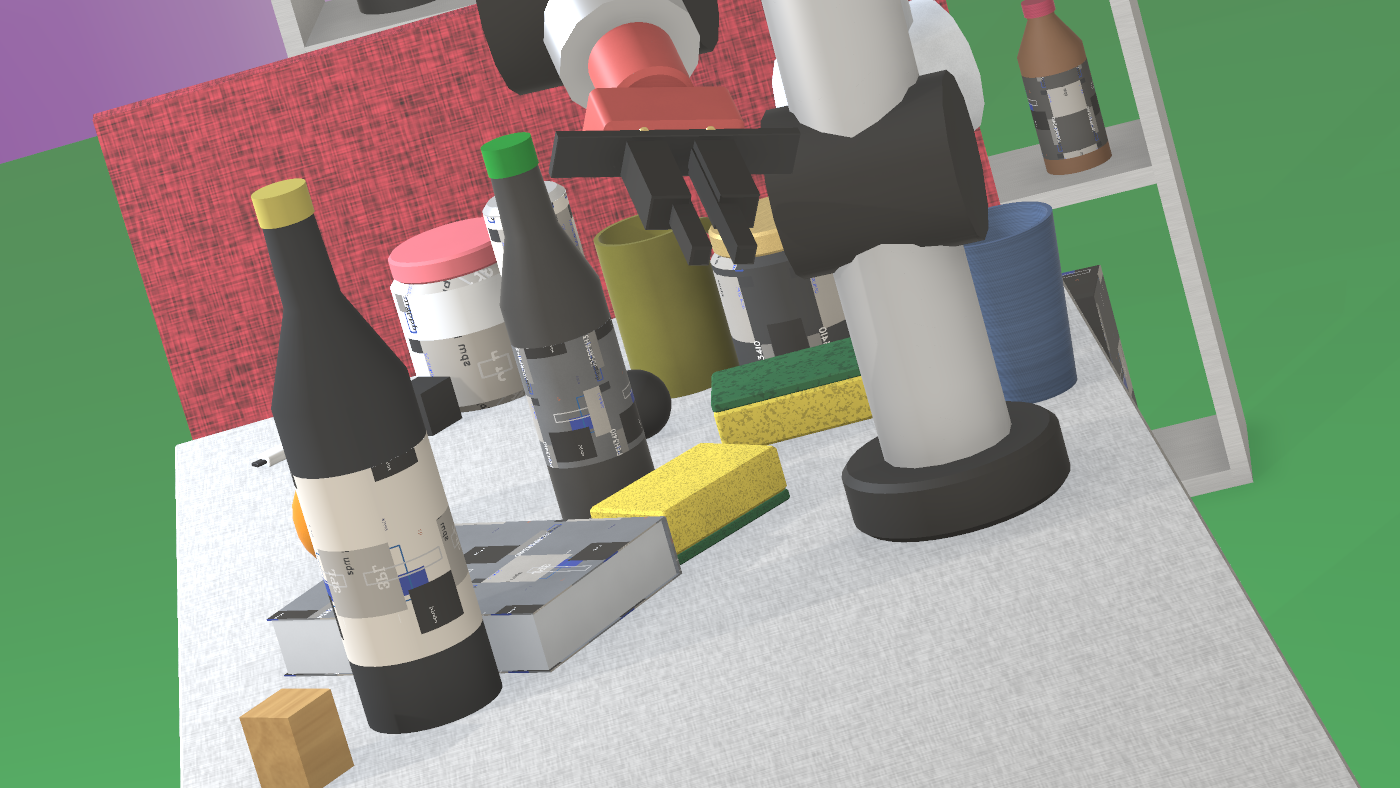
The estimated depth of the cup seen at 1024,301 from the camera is 3.4 meters.
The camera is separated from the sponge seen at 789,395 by 3.5 meters.
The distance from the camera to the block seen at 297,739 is 3.1 meters.
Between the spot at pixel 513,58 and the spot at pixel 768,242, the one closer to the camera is the spot at pixel 513,58.
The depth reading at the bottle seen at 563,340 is 3.4 meters.
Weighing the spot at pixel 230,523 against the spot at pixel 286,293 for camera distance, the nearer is the spot at pixel 286,293.
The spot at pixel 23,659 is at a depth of 6.0 meters.
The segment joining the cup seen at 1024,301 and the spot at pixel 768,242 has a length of 0.2 meters.
